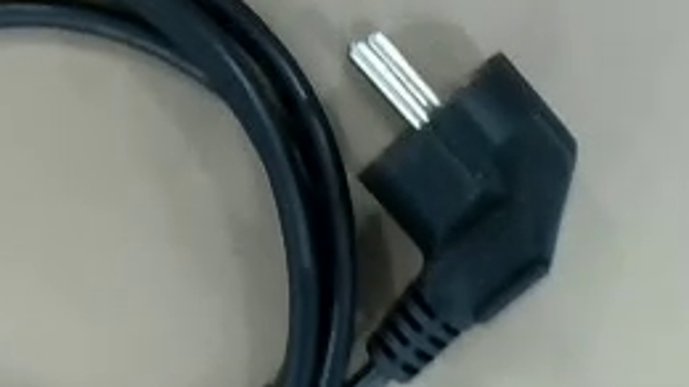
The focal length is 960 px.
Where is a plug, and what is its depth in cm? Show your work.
Pixel: (473, 181)
Endpoints: (381, 207), (566, 195)
Size in the image = sqrt((566 - 381)^2 + (207 - 195)^2) = 185 px
True size: about 3.4 cm
Depth = focal length * true size / size in the image = 960 * 3.4 / 185 = 17.6 cm
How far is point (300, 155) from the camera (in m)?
0.18
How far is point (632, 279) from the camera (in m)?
0.20
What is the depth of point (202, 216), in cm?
19.9
